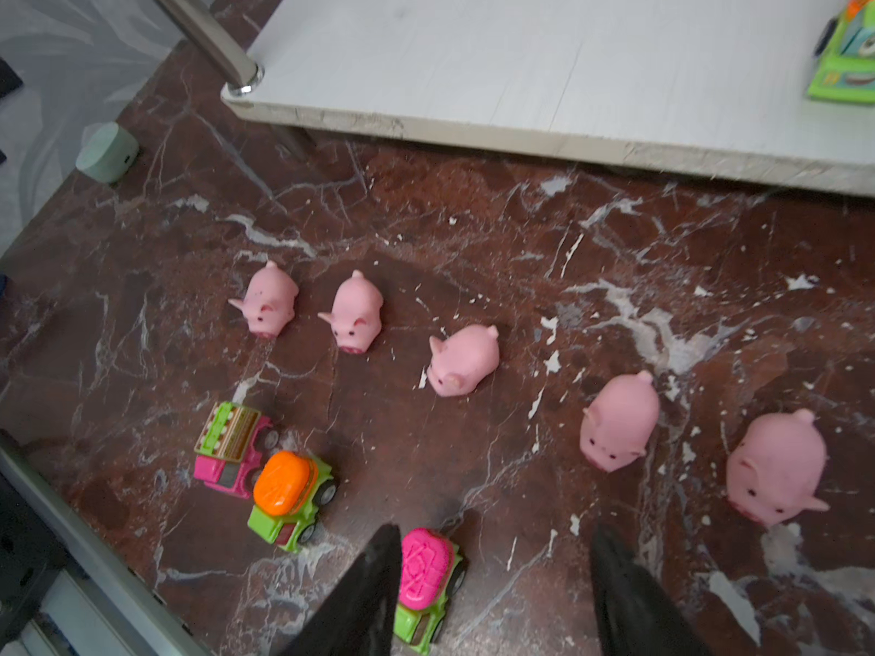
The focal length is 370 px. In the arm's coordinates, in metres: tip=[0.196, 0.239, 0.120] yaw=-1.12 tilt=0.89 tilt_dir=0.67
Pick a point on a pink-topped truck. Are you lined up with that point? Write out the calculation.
Pink-topped truck: at (426, 580)
Spot straight below the gripper: (542, 518)
Error right in the picture ≈ -0.049 m
Error up in the picture ≈ -0.022 m
Picture right, in the arm's axes = (cos(yaw), sin(yaw)) = (cos(-1.12), sin(-1.12)) = (0.436, -0.900)
Picture up, in the arm's axes = (-sin(yaw), cos(yaw)) = (0.900, 0.436)
Move = error right · picture right + error up · picture up = -0.049 · (0.436, -0.900) + (-0.022) · (0.900, 0.436) = (-0.041, 0.035) m
Target = tip + move = (0.196, 0.239) + (-0.041, 0.035) = (0.155, 0.274) m
Length of the move = √((-0.041)² + 0.035²) = 0.054 m
Lined up (within 0.02 m)? 0.054 ≥ 0.02, so no
